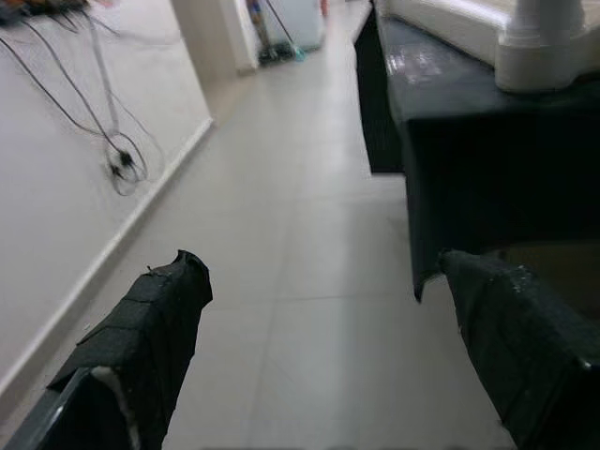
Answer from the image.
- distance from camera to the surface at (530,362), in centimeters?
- 6.9 cm
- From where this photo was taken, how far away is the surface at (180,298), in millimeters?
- 88 mm
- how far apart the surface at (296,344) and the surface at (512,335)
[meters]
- 0.951 m
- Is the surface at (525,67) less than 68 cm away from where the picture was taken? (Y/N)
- Y
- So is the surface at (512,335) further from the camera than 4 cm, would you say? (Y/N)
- Y
